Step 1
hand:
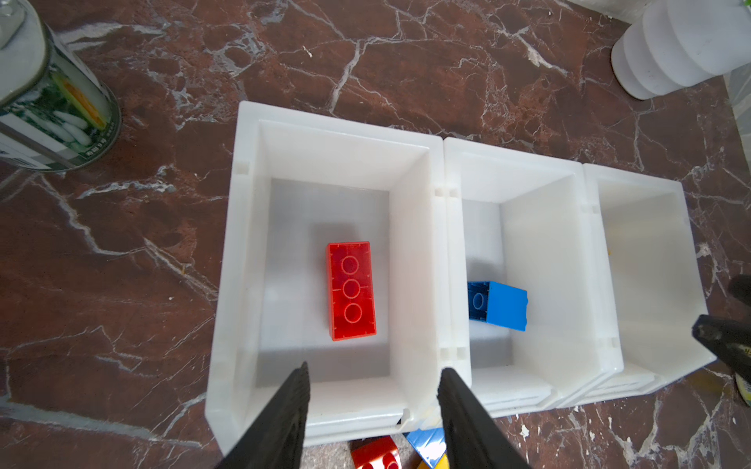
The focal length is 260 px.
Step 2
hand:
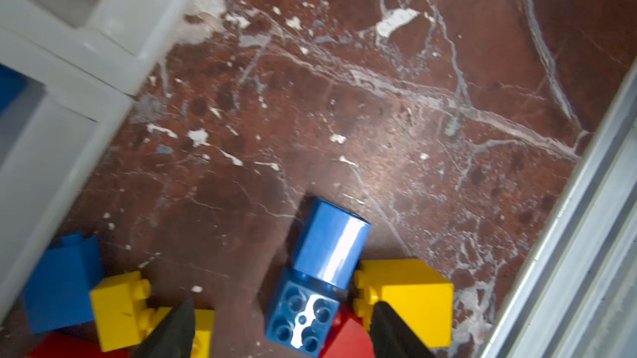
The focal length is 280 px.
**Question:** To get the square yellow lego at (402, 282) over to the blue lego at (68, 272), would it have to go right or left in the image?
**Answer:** left

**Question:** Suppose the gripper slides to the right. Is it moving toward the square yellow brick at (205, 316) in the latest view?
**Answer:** no

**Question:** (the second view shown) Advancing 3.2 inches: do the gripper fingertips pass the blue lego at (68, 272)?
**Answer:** yes

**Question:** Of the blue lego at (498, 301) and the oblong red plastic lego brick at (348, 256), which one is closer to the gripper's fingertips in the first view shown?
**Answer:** oblong red plastic lego brick

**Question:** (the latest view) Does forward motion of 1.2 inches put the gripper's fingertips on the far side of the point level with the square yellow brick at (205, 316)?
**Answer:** no

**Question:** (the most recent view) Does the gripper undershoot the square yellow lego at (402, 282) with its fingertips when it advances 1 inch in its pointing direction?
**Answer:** yes

